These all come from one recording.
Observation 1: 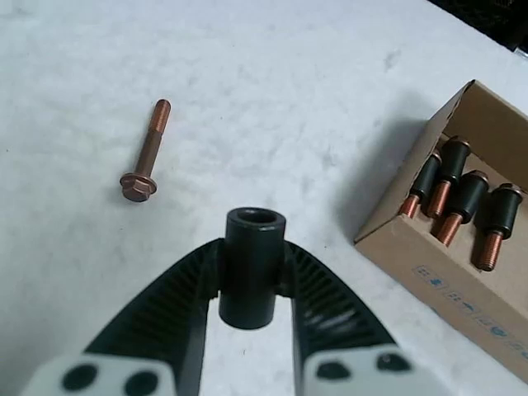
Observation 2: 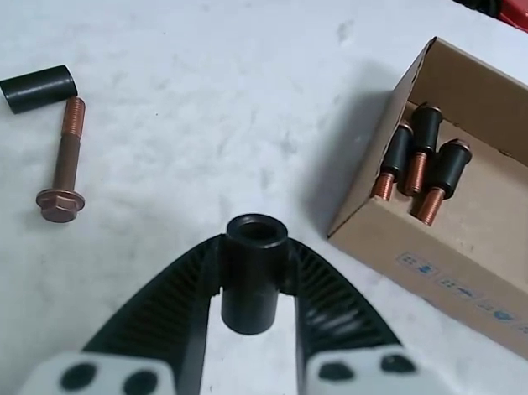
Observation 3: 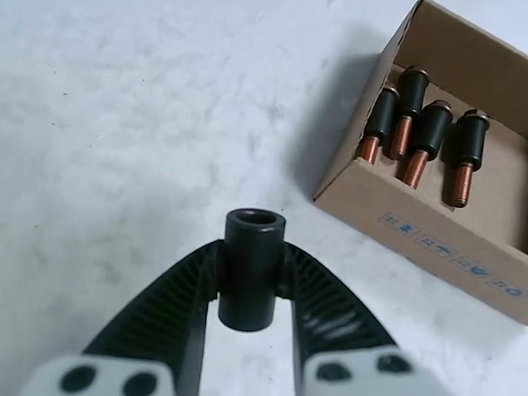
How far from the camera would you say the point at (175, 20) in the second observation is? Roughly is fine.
About 11 inches
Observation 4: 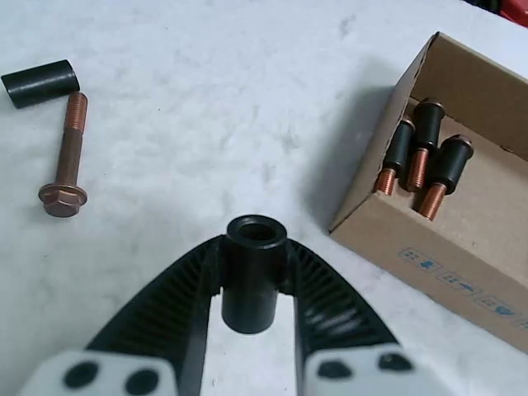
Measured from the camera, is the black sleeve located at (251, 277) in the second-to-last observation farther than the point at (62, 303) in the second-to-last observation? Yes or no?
No
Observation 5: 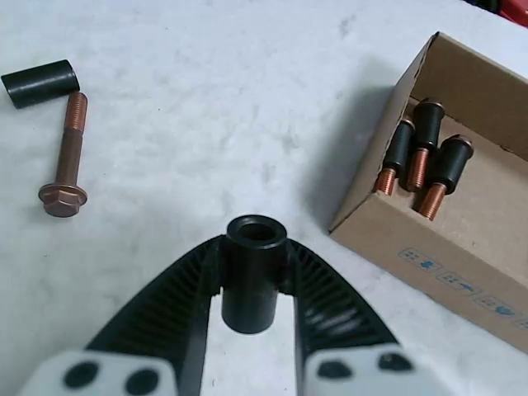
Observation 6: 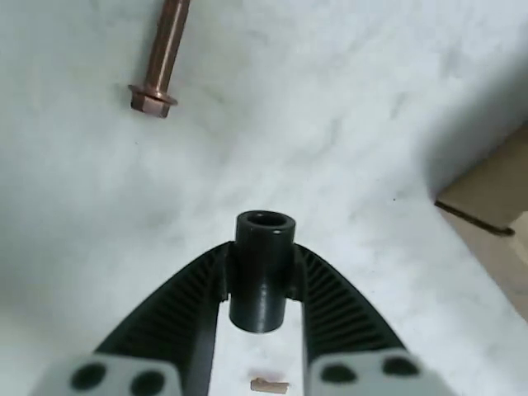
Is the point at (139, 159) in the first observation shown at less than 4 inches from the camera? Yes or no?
No
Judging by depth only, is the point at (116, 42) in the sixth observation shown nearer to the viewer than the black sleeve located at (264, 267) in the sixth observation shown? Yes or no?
No
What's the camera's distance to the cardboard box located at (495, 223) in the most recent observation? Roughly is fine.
About 6 inches
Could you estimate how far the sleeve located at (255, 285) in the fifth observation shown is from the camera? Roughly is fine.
About 5 inches
